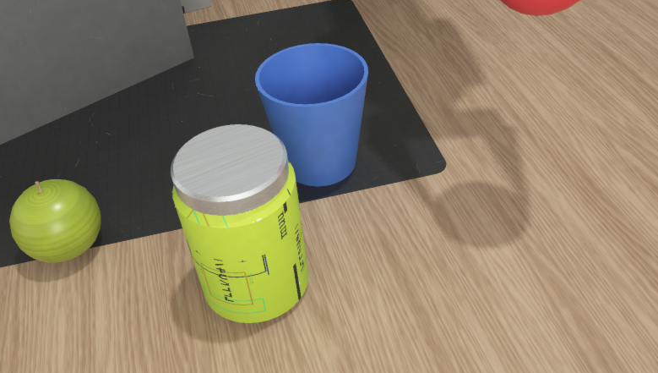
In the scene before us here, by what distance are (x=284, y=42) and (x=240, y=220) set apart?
0.384 meters

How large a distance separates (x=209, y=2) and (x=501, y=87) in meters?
0.374

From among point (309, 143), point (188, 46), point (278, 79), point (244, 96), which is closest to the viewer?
point (309, 143)

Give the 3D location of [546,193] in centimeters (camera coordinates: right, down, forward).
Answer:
(17.3, 0.5, 51.1)

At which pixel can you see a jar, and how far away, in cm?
[241,221], 36.8 cm

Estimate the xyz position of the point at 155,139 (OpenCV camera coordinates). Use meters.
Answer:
(-0.162, -0.043, 0.595)

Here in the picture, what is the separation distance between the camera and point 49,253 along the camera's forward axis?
18.12 inches

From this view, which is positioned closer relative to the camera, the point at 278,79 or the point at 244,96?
the point at 278,79

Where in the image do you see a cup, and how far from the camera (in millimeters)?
(318, 126), 478 millimeters

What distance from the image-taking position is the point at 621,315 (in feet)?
1.390

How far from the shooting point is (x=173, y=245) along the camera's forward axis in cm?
49.7

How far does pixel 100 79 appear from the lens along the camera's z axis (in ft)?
2.097

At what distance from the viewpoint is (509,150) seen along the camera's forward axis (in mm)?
552

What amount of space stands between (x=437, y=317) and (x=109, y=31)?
0.417 metres

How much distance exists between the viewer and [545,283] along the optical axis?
0.447 meters

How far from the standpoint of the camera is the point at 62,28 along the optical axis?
1.928ft

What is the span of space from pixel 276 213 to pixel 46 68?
34.6 cm

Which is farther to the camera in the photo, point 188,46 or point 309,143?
point 188,46

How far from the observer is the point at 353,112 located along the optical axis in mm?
487
